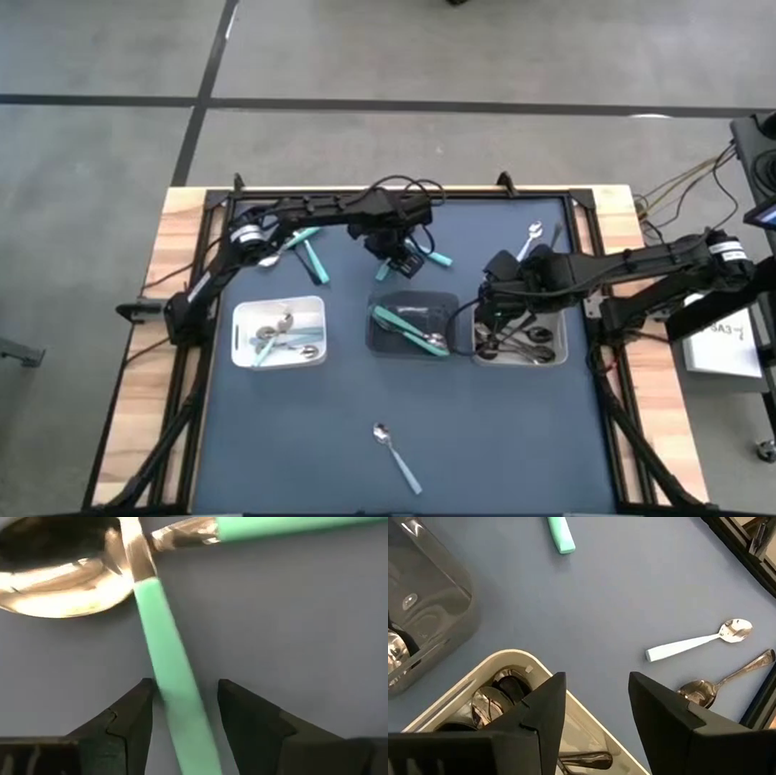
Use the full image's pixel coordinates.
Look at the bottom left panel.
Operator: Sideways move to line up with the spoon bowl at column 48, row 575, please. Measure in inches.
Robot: Left: 2.1in
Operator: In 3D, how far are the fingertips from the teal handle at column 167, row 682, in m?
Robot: Roughly 0.018m
